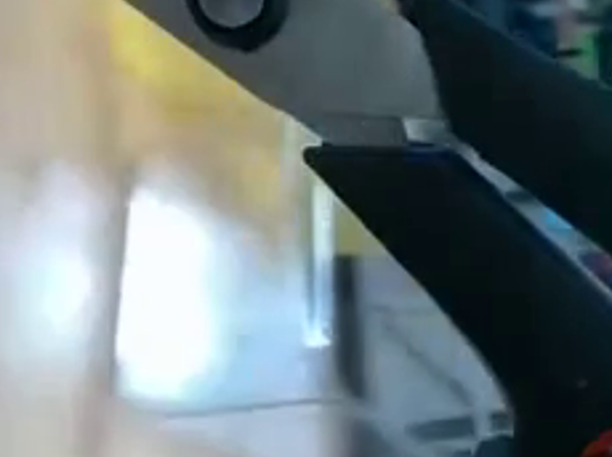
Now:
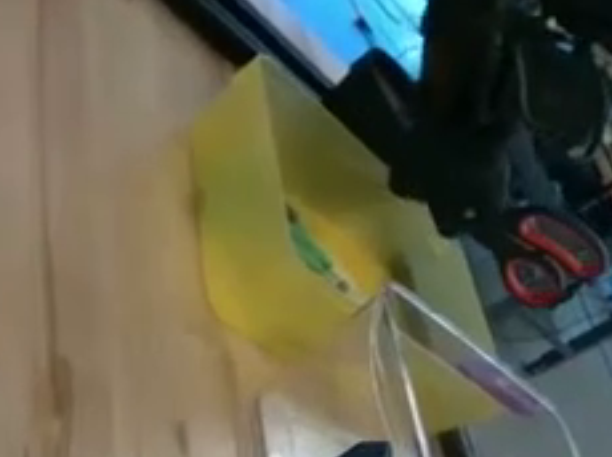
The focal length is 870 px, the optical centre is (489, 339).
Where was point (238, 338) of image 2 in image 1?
[128, 80]
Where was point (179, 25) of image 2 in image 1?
out of view
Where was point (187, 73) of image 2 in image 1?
out of view
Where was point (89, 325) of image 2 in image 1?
out of view
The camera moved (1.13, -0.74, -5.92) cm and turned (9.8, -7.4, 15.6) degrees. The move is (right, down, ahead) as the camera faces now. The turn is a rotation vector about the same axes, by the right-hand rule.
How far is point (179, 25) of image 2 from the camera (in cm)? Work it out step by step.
Same point in image 1: out of view, so can't triangulate
Depth by eye ≈ 63.1 cm
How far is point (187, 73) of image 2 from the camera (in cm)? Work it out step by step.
Same point in image 1: out of view, so can't triangulate
Depth by eye ≈ 60.0 cm
